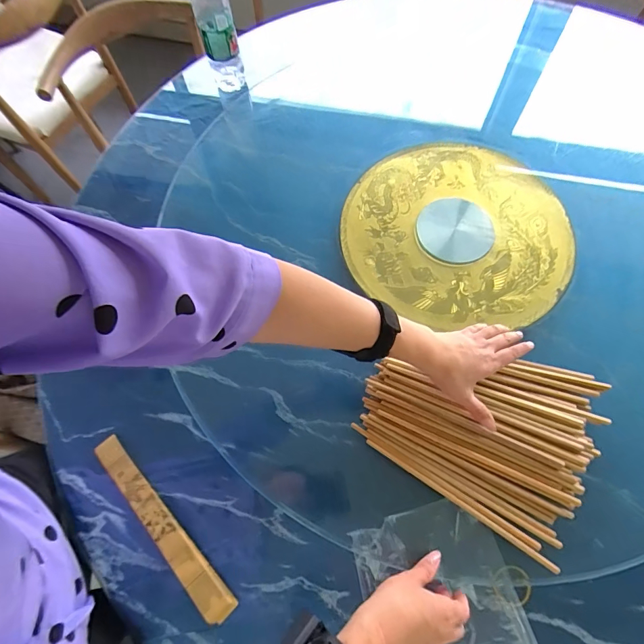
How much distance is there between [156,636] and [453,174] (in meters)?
0.793

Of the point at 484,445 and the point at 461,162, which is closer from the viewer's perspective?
the point at 484,445

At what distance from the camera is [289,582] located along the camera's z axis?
0.489 m

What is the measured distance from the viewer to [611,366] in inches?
22.32

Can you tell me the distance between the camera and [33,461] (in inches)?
21.84

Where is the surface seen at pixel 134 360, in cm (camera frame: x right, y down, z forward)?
(-13.6, 2.8, 28.6)

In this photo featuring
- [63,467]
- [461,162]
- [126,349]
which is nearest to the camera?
[126,349]

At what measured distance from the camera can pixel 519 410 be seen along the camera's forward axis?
0.501 meters

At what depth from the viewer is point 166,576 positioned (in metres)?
0.493

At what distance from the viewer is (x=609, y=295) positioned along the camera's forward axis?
0.599 meters

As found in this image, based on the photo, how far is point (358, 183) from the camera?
677mm

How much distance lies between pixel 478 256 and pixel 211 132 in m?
0.538

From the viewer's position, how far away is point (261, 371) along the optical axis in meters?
0.634

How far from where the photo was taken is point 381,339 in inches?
15.26

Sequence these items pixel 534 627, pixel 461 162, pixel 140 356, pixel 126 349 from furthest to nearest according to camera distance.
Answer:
pixel 461 162 → pixel 534 627 → pixel 140 356 → pixel 126 349

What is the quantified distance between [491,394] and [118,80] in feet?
4.891

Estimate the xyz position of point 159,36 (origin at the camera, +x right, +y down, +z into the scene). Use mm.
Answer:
(-782, -1376, 1903)

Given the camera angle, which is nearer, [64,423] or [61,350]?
[61,350]

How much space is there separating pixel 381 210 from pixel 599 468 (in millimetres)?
485

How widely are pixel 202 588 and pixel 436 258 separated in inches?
21.78

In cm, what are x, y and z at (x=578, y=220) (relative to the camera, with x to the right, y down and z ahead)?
(41.8, -16.6, 64.3)

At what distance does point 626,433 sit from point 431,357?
1.080 ft

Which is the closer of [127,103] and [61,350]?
[61,350]
